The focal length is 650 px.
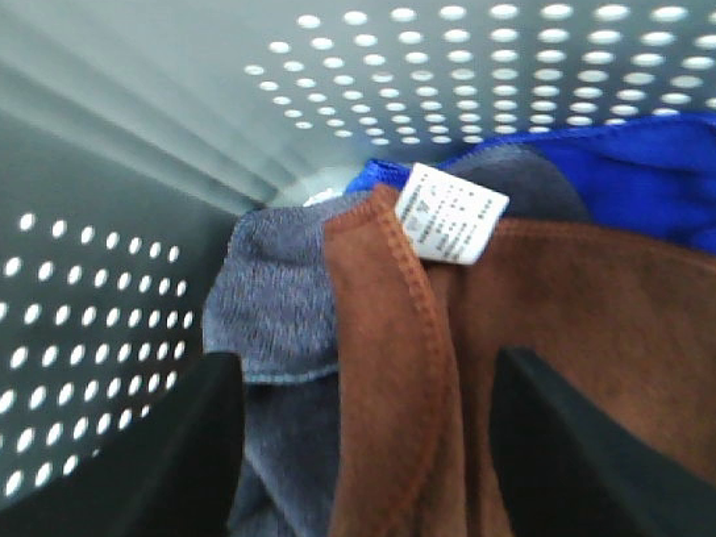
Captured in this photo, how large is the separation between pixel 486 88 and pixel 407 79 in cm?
2.1

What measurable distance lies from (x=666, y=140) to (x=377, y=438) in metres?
0.112

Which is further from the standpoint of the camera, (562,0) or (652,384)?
(652,384)

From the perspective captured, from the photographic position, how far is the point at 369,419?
0.136 meters

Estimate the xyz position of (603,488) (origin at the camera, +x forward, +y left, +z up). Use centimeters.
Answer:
(7.7, -2.8, -2.5)

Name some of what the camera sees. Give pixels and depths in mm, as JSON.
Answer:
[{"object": "grey cloth", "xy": [269, 309], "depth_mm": 194}, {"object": "dark brown plush towel", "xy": [604, 375], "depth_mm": 154}, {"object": "bright blue cloth", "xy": [657, 182], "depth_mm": 187}]

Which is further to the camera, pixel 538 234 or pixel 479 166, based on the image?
pixel 479 166

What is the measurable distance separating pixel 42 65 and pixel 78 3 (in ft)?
0.056

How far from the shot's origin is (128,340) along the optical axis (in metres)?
0.194

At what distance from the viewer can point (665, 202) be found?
185 mm

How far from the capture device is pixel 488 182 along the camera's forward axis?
0.633 ft

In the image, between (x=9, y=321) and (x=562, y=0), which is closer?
(x=562, y=0)

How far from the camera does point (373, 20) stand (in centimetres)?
13.6

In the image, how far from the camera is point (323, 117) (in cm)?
19.4

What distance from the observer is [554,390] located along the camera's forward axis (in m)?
0.101

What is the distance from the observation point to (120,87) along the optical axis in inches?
5.93

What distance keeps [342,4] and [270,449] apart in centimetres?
10.8

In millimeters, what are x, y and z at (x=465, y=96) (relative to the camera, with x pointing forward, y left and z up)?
(174, -29, 47)
